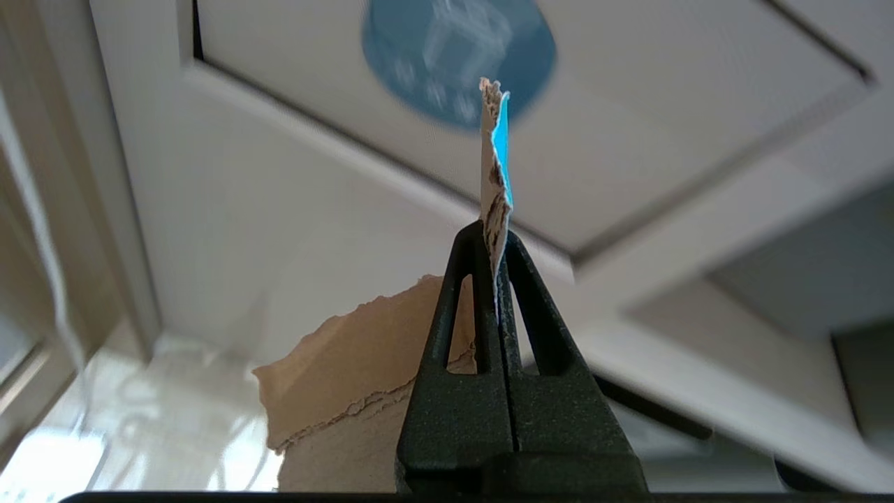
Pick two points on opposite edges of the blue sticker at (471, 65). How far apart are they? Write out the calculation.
True span ≈ 10.2 cm
Endpoints: (369, 65), (554, 65)
Span in the image = 554 - 369 = 185 px
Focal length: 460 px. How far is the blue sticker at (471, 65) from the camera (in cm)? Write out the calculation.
Distance = focal length * true span / span in the image = 460 * 10.2 / 185 = 25.4 cm
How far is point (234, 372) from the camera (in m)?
0.736
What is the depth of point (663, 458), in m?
0.837
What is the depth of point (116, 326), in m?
0.566
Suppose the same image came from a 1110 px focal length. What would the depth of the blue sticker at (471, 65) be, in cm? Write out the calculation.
Distance = focal length * true span / span in the image = 1110 * 10.2 / 185 = 61.2 cm
